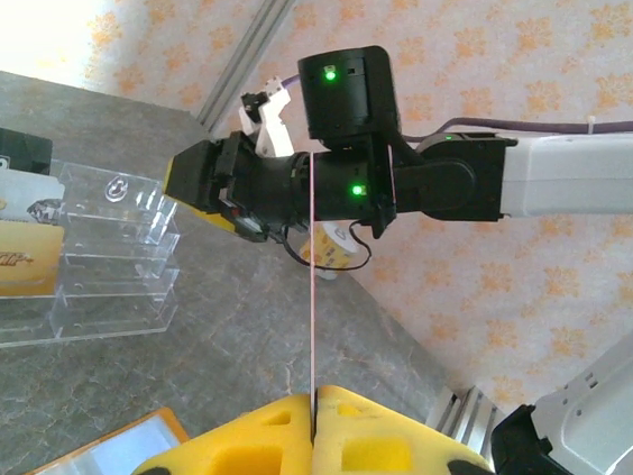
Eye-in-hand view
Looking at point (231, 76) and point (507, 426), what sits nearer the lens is point (507, 426).
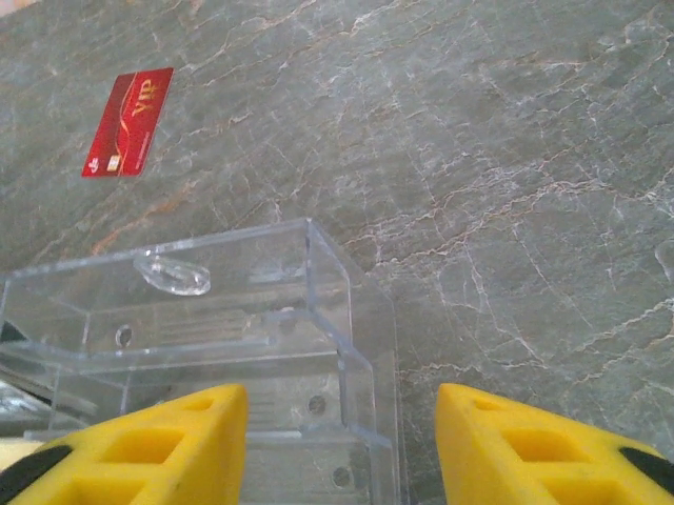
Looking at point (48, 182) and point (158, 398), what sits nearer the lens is point (158, 398).
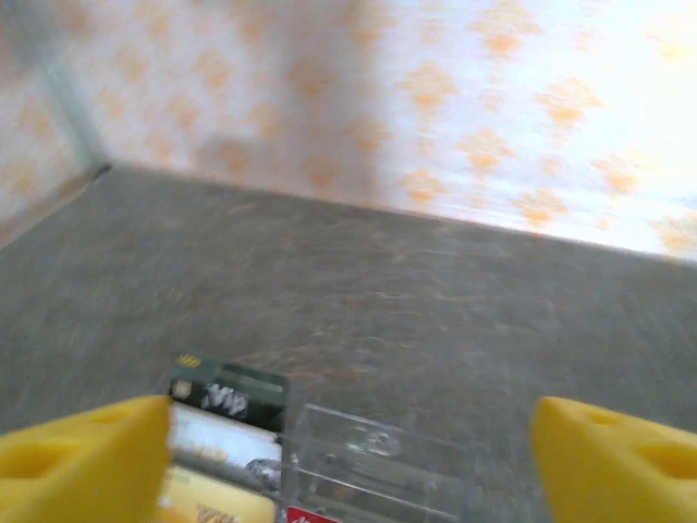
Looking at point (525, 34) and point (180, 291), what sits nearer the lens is point (525, 34).
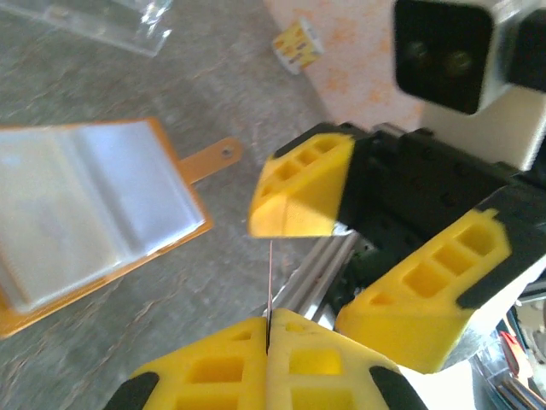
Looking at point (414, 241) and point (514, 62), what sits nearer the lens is point (514, 62).
